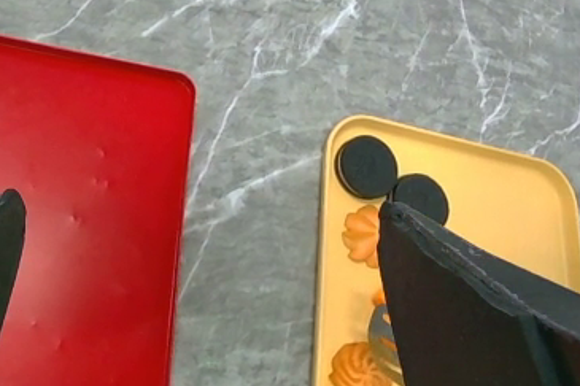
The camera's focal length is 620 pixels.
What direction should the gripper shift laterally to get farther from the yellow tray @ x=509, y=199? left
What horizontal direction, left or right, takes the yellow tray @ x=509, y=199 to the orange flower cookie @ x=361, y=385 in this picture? left
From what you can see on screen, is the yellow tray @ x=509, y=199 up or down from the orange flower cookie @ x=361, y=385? up
